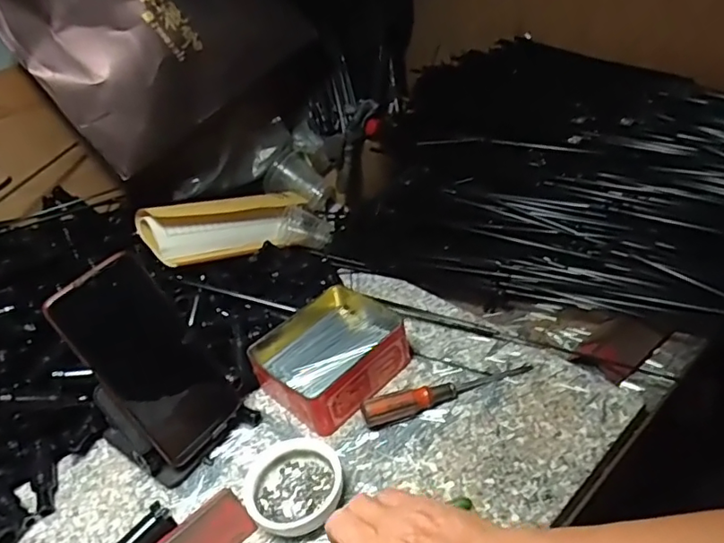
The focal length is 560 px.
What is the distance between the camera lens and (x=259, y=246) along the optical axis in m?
0.672

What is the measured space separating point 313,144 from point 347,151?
62 mm

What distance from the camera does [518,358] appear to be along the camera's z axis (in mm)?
509

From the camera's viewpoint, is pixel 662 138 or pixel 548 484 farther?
pixel 662 138

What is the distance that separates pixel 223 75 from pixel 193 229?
17.3 cm

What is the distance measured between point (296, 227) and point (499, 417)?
1.174 feet

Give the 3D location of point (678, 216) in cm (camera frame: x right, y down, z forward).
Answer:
(29.2, -5.1, 51.4)

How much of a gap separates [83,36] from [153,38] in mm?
66

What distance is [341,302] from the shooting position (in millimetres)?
576

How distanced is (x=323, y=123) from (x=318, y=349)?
338mm

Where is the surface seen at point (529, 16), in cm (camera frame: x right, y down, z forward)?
(21.1, -32.2, 70.4)

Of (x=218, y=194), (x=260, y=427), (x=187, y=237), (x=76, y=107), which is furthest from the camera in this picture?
(x=218, y=194)

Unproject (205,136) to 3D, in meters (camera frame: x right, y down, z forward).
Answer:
(-0.197, -0.170, 0.704)

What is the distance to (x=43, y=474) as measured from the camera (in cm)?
47.9

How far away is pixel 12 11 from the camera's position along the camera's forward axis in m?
0.538

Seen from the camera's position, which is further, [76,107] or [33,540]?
[76,107]

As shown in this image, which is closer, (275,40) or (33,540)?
(33,540)

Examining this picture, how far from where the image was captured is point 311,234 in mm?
705

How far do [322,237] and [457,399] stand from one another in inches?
11.97

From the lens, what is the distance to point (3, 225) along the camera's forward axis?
62.4 cm

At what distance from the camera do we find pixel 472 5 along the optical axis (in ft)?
2.476

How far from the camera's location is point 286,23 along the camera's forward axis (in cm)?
63.8

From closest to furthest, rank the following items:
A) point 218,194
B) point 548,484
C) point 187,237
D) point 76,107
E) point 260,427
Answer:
point 548,484 → point 260,427 → point 76,107 → point 187,237 → point 218,194
